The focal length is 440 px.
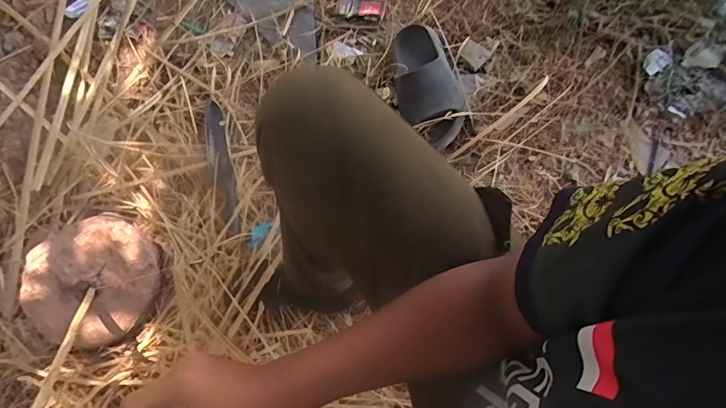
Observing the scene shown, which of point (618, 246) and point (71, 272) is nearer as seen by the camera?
point (618, 246)

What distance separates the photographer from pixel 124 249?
0.75 metres

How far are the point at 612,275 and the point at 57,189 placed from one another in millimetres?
984

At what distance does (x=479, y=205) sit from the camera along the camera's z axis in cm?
43.6

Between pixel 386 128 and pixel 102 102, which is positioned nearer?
pixel 386 128

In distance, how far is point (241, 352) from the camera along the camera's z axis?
2.410ft

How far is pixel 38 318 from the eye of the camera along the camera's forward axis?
0.71 meters

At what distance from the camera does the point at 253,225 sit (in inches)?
33.47

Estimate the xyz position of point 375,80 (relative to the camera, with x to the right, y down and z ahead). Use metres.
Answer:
(0.025, -0.251, 0.899)

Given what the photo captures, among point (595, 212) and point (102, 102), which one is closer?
point (595, 212)

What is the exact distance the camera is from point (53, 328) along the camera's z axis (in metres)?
0.71

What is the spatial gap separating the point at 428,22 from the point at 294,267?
58.5 centimetres

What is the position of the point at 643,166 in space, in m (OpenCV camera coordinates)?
(0.493, -0.065, 0.775)

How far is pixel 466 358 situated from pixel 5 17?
3.866 ft

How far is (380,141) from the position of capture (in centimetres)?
39.9

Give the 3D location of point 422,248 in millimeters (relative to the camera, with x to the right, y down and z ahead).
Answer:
(55, 42, 411)

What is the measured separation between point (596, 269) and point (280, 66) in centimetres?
80.6

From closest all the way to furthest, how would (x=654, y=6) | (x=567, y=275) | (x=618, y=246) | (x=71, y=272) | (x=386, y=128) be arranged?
(x=618, y=246), (x=567, y=275), (x=386, y=128), (x=71, y=272), (x=654, y=6)

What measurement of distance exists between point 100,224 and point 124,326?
177mm

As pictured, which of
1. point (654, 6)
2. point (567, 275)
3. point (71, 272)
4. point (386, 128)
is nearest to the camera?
point (567, 275)

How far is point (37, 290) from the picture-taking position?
2.340 ft

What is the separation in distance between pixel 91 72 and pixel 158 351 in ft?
1.96

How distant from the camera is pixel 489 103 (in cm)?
85.7
